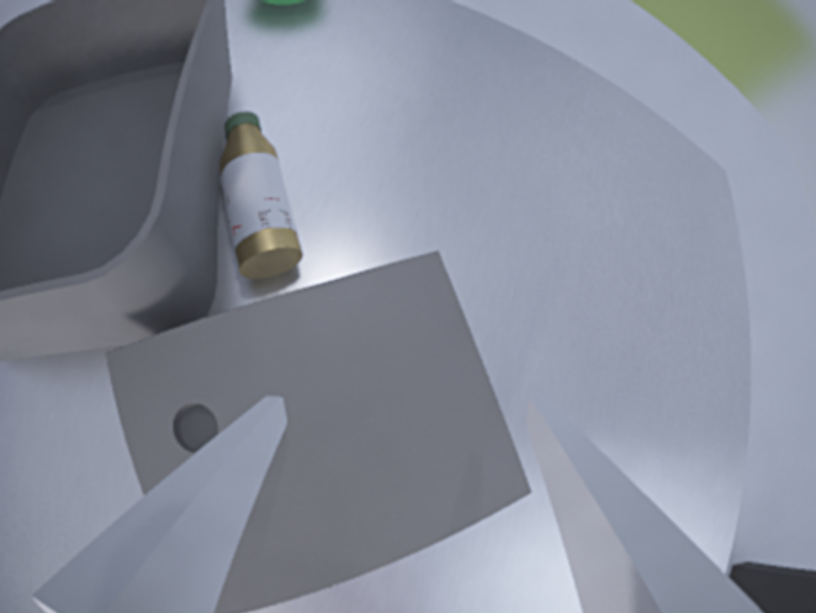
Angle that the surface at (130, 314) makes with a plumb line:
0°
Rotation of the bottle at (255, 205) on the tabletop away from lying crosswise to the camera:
69°
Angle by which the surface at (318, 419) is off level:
0°
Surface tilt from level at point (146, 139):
0°
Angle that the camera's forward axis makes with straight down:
21°
